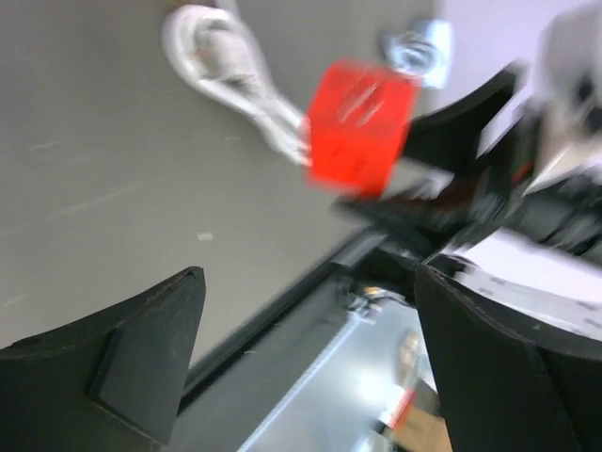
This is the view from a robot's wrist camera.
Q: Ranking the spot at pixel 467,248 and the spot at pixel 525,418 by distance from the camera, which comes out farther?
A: The spot at pixel 467,248.
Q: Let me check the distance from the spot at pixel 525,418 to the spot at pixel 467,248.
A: 15.8 centimeters.
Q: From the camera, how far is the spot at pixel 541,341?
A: 7.3 centimeters.
